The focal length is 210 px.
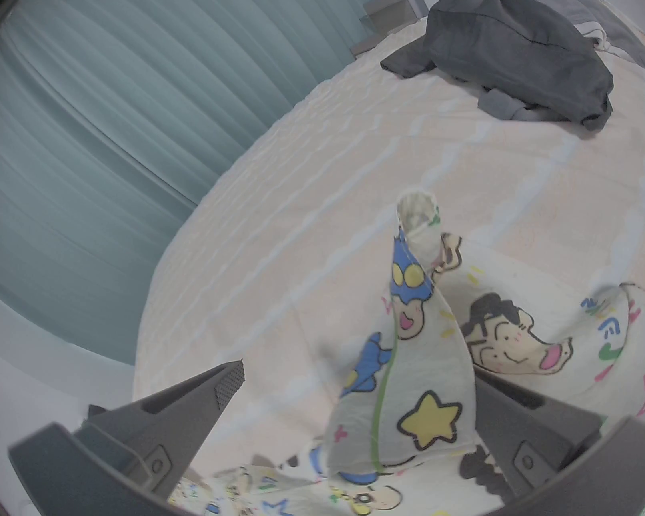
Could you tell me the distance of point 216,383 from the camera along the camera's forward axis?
6.7 cm

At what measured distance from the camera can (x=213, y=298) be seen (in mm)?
299

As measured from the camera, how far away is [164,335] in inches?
15.28

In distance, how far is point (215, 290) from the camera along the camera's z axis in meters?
0.31

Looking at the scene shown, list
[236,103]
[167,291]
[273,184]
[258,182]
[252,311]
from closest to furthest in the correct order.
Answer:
[252,311]
[273,184]
[258,182]
[167,291]
[236,103]

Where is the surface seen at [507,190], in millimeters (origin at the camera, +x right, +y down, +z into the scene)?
(131, -49, 111)

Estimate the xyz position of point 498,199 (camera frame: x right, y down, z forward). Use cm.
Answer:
(12.3, -4.2, 11.3)

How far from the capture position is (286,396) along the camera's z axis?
5.66 inches

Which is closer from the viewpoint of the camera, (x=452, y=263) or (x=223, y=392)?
(x=223, y=392)

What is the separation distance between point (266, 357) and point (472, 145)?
0.889 feet

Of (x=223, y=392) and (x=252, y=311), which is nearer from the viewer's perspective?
(x=223, y=392)

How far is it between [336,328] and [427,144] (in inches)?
7.80

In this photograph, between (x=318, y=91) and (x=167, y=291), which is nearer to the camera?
(x=167, y=291)

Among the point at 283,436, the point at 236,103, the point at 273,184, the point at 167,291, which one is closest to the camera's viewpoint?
the point at 283,436

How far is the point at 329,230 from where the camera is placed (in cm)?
20.9

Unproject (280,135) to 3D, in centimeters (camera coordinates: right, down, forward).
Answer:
(-13.2, -37.2, 57.3)

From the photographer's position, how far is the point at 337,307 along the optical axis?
158 mm

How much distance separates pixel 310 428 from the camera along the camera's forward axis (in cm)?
11.9

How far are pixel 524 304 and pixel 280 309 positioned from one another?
0.612 ft

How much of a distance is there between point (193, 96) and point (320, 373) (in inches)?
49.04

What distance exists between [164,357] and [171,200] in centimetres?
97.2

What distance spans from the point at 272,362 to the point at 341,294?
8.7 cm

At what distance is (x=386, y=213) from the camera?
0.17 m
